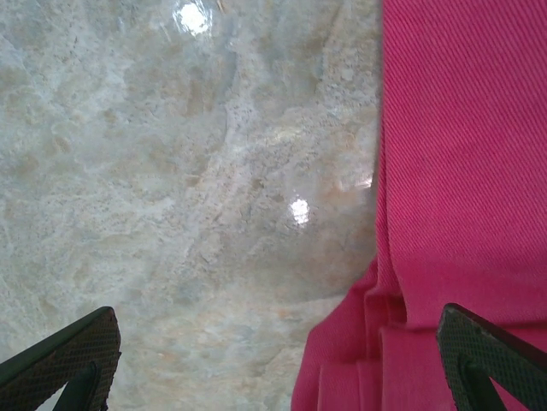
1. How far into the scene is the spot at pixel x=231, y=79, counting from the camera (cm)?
14.6
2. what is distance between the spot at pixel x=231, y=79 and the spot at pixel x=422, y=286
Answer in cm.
14.2
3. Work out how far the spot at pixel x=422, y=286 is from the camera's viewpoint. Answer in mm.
177
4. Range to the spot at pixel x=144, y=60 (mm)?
145
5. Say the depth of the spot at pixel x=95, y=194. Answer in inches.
7.4
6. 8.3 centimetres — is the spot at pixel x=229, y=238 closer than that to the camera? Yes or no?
No.
